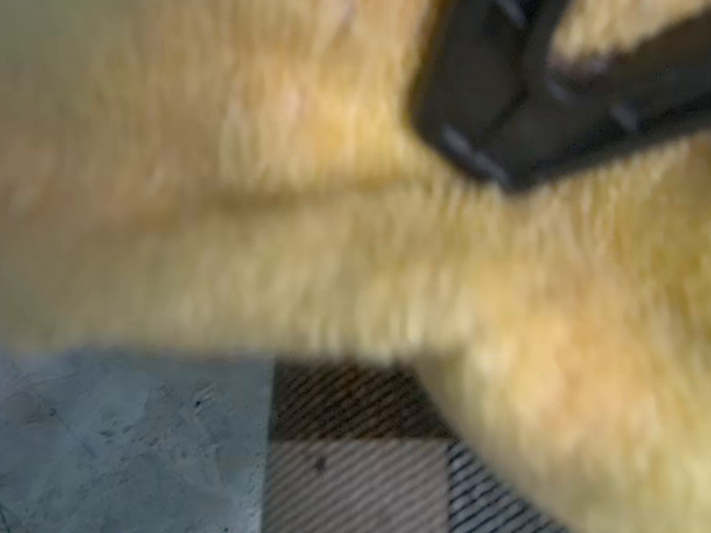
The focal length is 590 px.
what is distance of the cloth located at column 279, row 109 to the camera 2.2 inches.
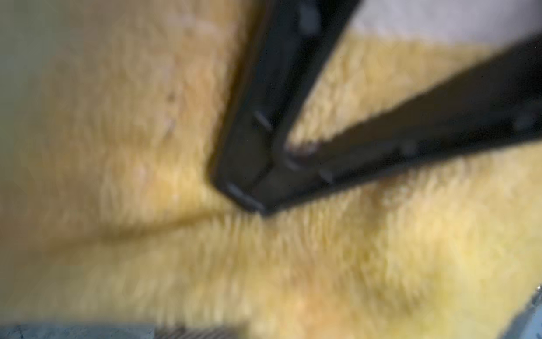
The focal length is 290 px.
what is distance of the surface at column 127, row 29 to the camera 2.0 inches.
